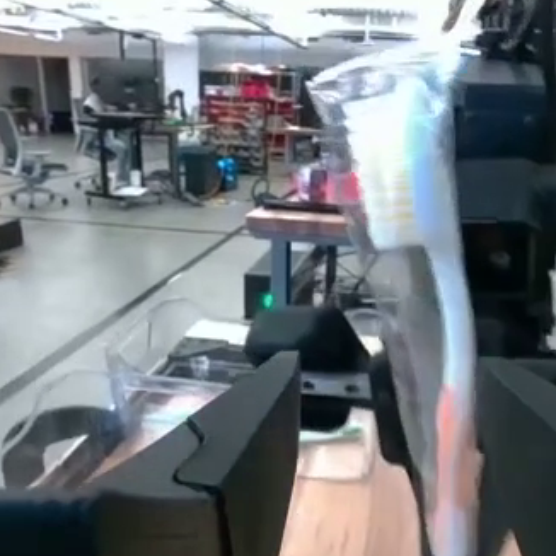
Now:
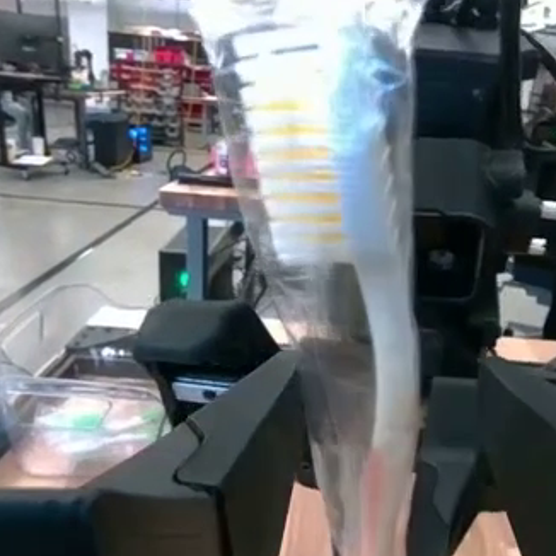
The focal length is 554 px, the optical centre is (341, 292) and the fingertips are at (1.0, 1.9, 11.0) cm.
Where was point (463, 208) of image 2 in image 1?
[515, 216]
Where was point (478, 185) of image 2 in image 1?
[528, 195]
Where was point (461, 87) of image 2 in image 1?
[516, 120]
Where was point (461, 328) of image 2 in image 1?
[519, 318]
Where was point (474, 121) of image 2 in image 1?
[528, 143]
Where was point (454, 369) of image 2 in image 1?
[513, 353]
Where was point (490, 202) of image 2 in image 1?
[538, 209]
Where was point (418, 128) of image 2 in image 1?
[459, 153]
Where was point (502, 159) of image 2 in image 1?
[547, 173]
